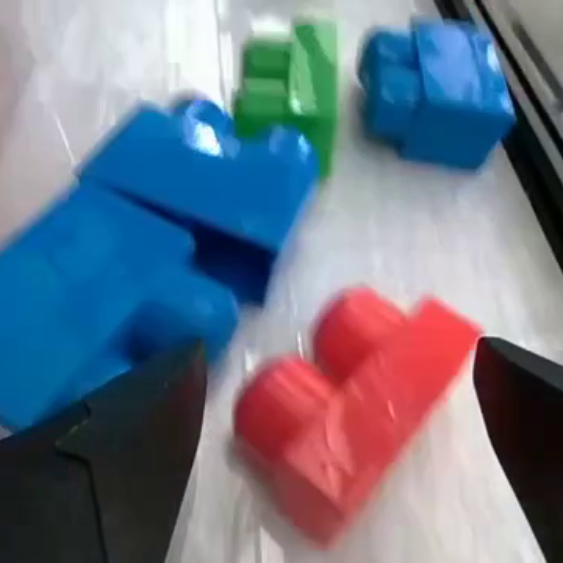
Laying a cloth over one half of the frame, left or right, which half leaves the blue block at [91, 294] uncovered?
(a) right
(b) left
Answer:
a
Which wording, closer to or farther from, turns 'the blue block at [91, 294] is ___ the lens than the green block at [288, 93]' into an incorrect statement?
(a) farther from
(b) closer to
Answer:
a
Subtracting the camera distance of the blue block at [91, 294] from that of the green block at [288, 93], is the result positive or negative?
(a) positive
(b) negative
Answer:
a
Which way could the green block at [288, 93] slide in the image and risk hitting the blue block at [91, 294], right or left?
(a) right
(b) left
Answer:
b
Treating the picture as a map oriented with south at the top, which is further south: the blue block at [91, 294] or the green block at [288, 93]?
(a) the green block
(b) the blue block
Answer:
a
